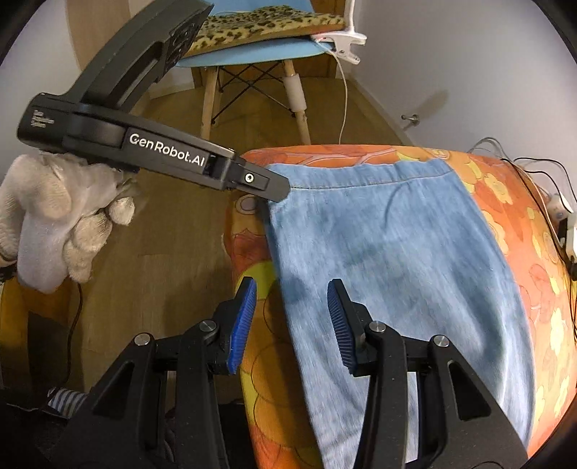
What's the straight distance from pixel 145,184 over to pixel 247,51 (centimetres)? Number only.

73.1

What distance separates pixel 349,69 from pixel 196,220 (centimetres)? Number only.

142.7

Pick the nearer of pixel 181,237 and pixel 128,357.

pixel 128,357

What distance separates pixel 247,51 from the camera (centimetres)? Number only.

34.4

